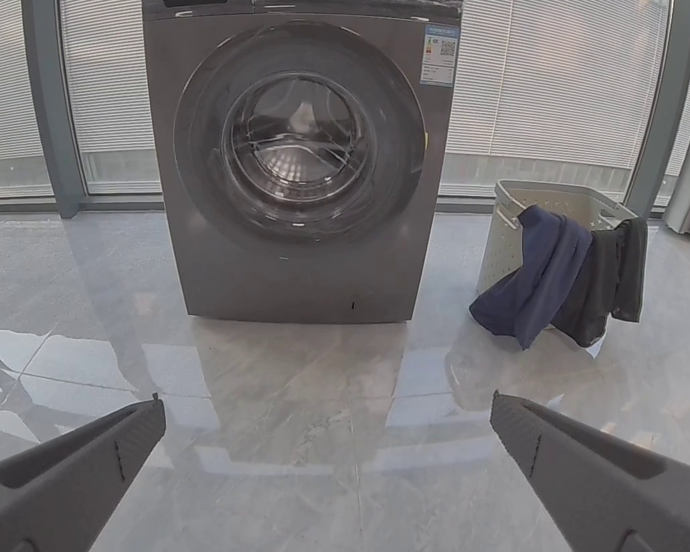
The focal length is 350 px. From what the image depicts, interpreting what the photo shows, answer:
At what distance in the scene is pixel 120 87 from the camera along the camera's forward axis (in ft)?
3.665

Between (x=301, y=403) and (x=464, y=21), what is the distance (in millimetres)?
1454

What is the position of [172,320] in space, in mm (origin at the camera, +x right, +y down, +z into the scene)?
(-460, 128, 874)

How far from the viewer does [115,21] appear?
95.7cm

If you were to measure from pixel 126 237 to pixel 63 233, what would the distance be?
0.317m

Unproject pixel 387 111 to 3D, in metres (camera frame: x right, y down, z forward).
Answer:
(0.079, -0.288, 0.570)

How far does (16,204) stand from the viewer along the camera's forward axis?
1.266 m

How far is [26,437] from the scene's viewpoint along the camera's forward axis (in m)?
0.525

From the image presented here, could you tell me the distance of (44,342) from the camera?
73.0 cm

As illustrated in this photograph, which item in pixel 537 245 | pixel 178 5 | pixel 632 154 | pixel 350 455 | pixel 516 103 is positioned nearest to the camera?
pixel 178 5

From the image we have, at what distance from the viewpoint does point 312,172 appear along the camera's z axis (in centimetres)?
68.6

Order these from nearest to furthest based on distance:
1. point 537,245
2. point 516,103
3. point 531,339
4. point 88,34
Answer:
point 537,245, point 531,339, point 88,34, point 516,103

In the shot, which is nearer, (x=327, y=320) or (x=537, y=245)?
(x=537, y=245)

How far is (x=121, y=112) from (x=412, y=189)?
1287 mm

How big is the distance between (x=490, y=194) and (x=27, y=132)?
221.7cm

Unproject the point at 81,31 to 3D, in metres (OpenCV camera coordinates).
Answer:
(-1.057, -0.956, 0.947)

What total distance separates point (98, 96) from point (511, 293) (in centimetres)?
165.7

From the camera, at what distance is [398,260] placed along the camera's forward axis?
0.799 meters

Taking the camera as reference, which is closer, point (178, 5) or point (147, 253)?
point (178, 5)

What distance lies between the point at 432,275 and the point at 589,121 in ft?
4.042

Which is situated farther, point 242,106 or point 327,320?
point 327,320

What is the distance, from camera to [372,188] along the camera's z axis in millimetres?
661

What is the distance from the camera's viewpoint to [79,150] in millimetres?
1241
